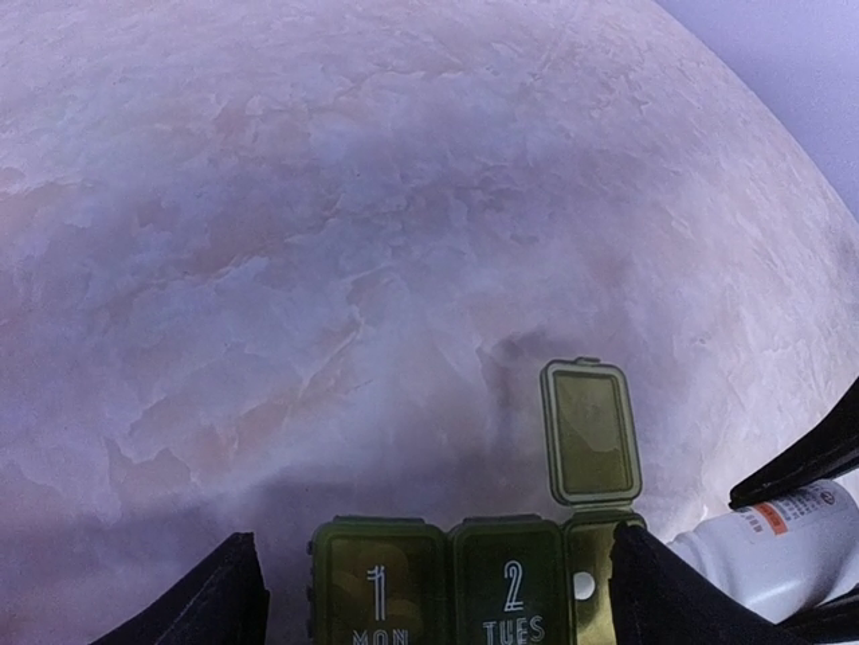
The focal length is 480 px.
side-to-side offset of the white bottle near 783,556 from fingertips The lateral offset of the white bottle near 783,556 from the gripper fingertips is 7.3 cm to the right.
